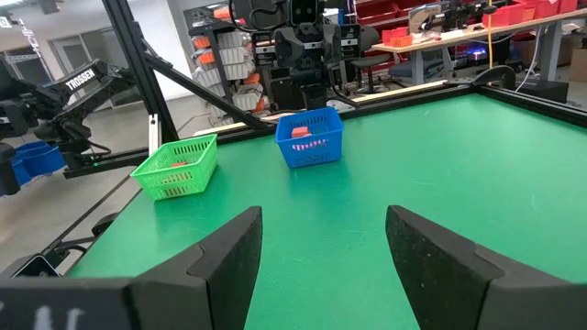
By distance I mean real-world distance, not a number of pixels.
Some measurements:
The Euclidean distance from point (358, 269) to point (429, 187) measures 6.5in.
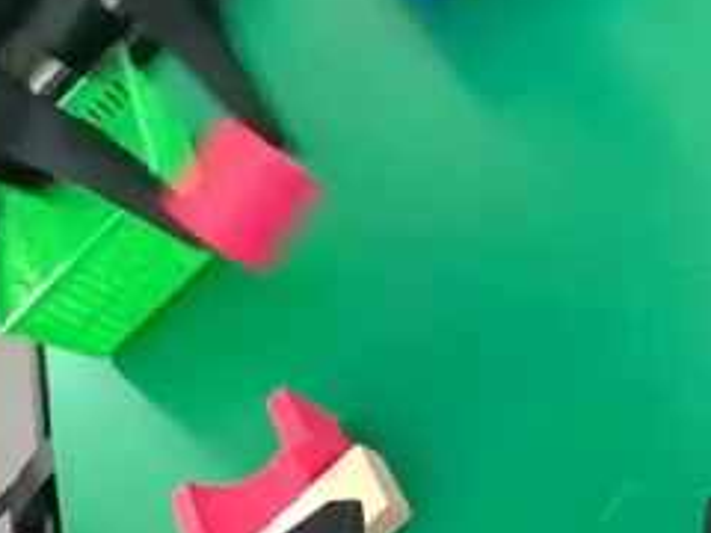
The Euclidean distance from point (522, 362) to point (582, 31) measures 5.7in.
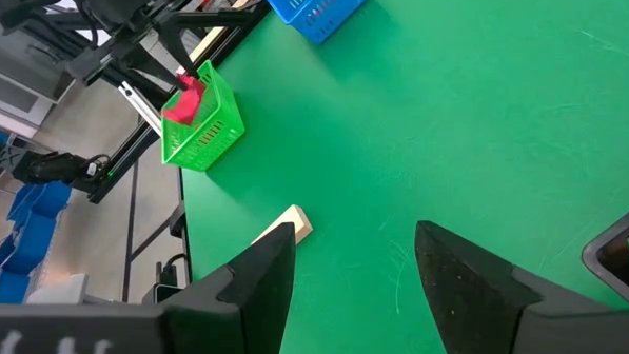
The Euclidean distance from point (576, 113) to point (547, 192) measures 2.3in.
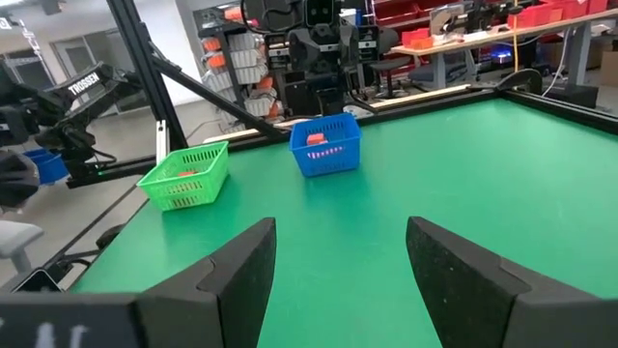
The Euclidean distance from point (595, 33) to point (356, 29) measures 136.6in.
